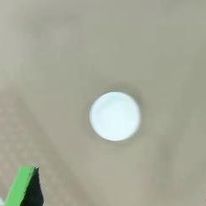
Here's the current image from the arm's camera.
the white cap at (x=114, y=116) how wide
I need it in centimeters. 5.7
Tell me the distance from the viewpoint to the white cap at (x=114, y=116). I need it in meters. 0.343
